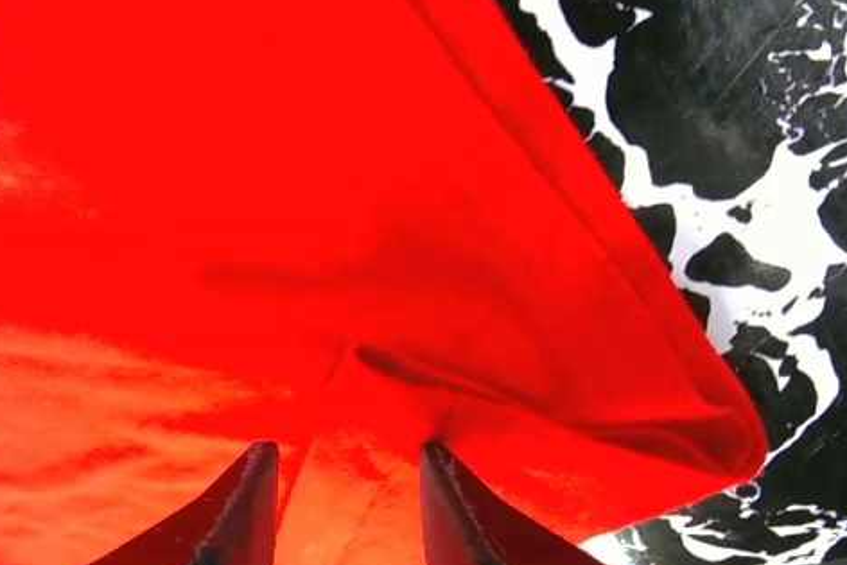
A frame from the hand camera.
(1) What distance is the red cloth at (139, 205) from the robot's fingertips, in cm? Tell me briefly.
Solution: About 6.7 cm from the red cloth at (139, 205).
